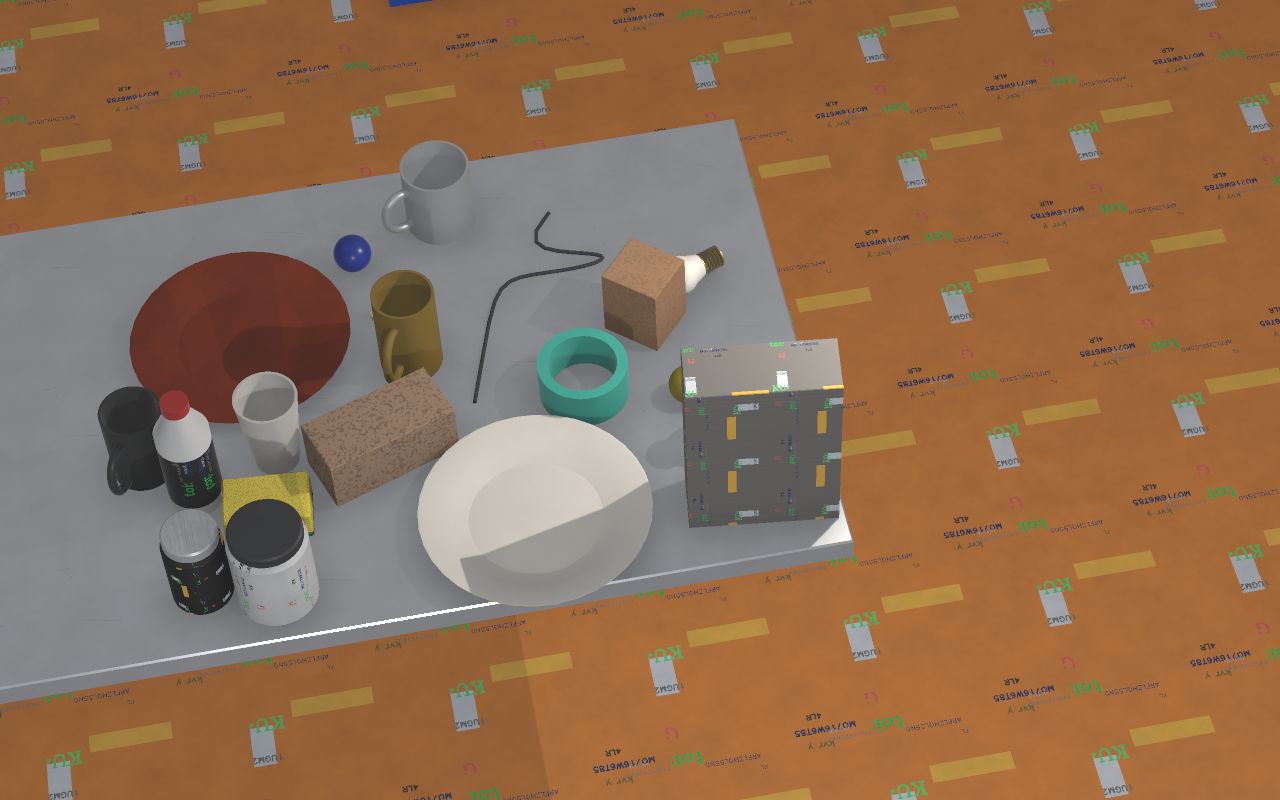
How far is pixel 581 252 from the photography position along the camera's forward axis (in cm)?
337.5

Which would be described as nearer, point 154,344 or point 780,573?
point 154,344

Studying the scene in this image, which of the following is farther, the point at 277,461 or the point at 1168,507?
the point at 1168,507

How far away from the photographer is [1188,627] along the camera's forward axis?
4.124m

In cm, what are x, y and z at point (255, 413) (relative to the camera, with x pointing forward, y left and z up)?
(318.4, 41.4, -1.5)

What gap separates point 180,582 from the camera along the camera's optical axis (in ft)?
9.979

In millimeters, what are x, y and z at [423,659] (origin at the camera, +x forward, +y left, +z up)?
(4133, 303, -363)

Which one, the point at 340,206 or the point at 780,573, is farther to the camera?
the point at 780,573

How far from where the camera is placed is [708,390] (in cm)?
296.6

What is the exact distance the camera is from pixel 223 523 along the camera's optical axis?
3117 millimetres

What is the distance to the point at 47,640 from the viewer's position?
10.100ft

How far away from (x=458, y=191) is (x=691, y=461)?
49.3 centimetres

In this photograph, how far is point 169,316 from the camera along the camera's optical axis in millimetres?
3329

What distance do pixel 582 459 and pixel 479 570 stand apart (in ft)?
0.586

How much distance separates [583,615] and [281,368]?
3.279 ft

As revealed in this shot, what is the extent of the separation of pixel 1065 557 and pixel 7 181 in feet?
5.867

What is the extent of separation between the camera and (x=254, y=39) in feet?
16.048

